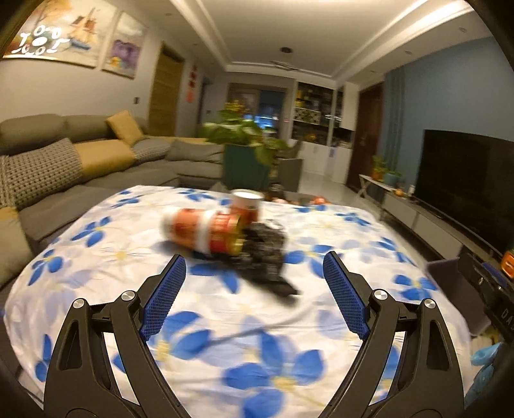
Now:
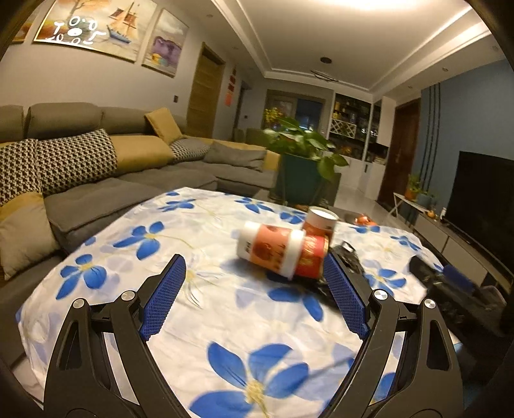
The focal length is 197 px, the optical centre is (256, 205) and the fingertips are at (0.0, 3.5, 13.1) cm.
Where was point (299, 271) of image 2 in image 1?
[213, 246]
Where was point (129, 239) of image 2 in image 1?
[83, 233]
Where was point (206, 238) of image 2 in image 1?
[142, 226]
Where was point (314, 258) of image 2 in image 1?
[223, 234]
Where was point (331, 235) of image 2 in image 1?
[256, 214]
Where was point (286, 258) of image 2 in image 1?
[199, 235]
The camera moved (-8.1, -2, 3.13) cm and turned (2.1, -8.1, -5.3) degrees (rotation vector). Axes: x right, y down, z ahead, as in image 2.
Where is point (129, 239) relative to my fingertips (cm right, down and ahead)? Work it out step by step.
Same point in image 1: (83, 233)
Lens distortion: too large to triangulate
Depth by eye ≈ 25.3 cm
Right of the camera ≈ -19.4 cm
Down from the camera ≈ 5.2 cm
Offset = (right, down, depth) − fingertips = (-19.4, 5.2, 25.3) − (0.0, 3.5, 13.1) = (-19.4, 1.7, 12.2) cm
Is that point where the fingertips would close? no
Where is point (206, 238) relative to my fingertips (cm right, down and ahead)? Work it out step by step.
Same point in image 1: (142, 226)
Lens distortion: too large to triangulate
Depth by eye ≈ 29.8 cm
Right of the camera ≈ -7.8 cm
Down from the camera ≈ 5.2 cm
Offset = (right, down, depth) − fingertips = (-7.8, 5.2, 29.8) − (0.0, 3.5, 13.1) = (-7.8, 1.7, 16.7) cm
Is that point where the fingertips would close? no
